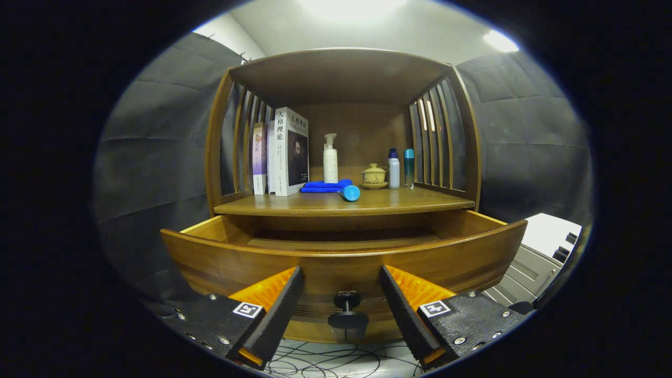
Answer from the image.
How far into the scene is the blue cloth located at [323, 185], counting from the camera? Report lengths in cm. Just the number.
47.3
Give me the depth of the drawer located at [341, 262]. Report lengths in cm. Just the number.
13.8
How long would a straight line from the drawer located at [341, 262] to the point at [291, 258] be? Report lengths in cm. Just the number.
4.5
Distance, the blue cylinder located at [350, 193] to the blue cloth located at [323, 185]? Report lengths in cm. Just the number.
15.8
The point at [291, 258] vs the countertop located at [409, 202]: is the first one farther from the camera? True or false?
False.
